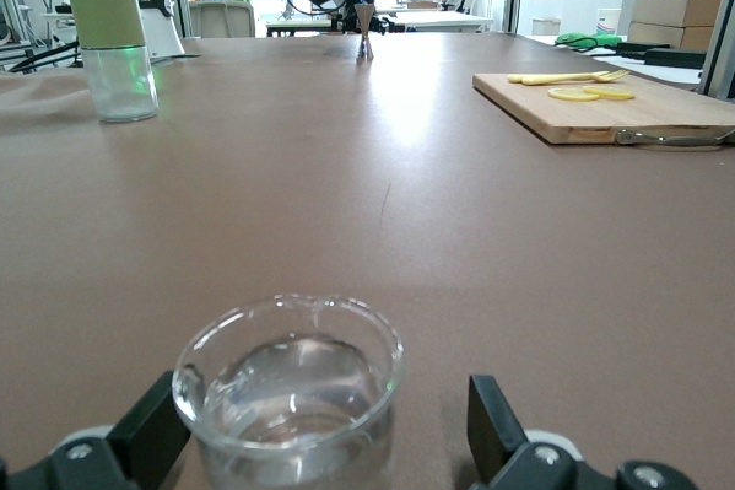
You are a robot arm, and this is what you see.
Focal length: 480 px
Am I, at my fingertips, closer than 2 inches to the cup at (x=284, y=388)? yes
